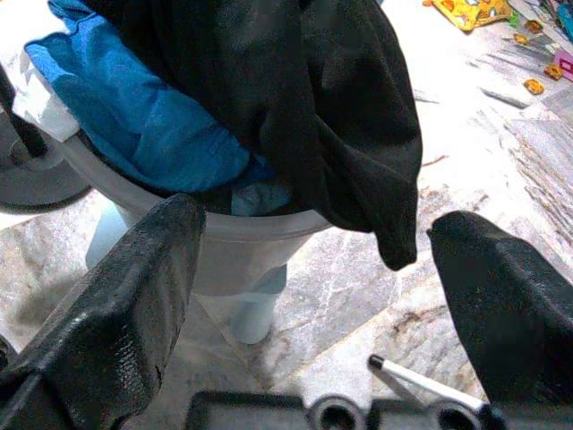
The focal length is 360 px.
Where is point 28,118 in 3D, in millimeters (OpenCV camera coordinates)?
(-182, -66, 253)

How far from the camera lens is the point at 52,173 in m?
0.81

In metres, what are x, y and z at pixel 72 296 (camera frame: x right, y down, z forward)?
(-0.036, 0.014, 0.061)

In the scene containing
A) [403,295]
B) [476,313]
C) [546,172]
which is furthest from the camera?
[546,172]

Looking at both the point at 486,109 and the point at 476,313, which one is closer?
the point at 476,313

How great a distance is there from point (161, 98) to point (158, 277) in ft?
0.73

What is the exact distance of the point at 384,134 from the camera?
26.6 centimetres

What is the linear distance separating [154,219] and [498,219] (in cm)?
124.1

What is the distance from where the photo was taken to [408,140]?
275 millimetres

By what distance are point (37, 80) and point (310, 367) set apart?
0.70m

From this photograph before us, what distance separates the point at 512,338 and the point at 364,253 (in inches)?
34.88

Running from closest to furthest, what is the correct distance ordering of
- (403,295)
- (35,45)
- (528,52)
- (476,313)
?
(476,313)
(35,45)
(403,295)
(528,52)

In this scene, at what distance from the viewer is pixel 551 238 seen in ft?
3.70

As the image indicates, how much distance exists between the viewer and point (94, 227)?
2.612ft

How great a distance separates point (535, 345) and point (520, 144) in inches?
59.89

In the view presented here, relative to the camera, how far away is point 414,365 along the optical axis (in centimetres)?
83.0

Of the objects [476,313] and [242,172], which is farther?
[242,172]

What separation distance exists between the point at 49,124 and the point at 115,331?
247 millimetres

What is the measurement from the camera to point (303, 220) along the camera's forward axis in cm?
26.7

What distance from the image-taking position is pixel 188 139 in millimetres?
269

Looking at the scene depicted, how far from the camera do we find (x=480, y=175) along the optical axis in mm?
1189

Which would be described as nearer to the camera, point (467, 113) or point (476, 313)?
point (476, 313)

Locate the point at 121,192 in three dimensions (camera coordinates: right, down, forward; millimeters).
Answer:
(-120, -14, 262)
